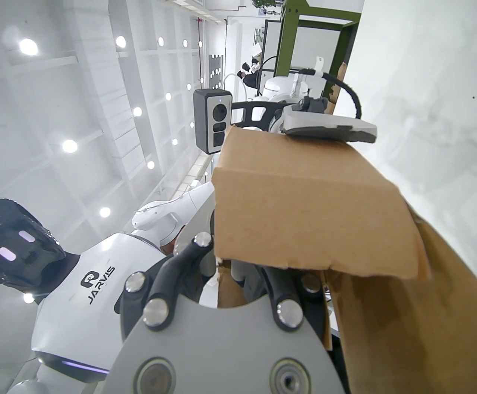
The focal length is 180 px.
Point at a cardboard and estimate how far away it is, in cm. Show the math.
Position in the image: (305, 204)
Edges: (215, 191), (412, 219)
Size in the image = sqrt((412 - 215)^2 + (219 - 191)^2) = 199 px
Physical size ≈ 7.3 cm
Depth = focal length * physical size / size in the image = 180 * 7.3 / 199 = 6.6 cm
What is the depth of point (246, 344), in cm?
4.9
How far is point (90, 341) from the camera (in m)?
0.28
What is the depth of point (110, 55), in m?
3.41
